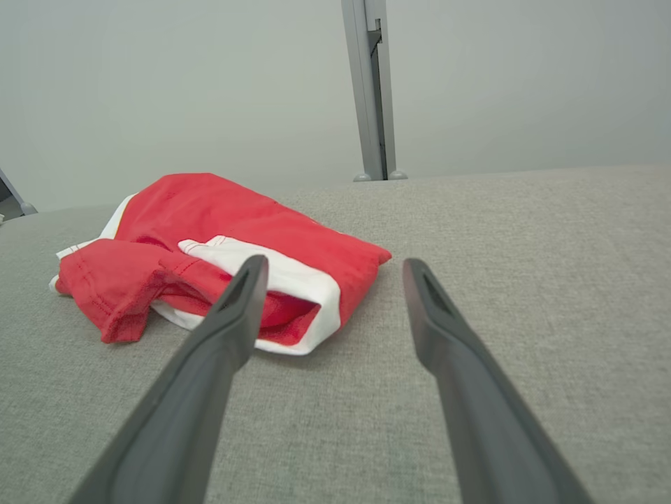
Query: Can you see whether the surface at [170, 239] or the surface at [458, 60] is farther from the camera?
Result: surface at [458, 60]
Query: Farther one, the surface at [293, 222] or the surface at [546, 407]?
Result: surface at [293, 222]
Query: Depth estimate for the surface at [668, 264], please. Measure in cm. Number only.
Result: 20.6
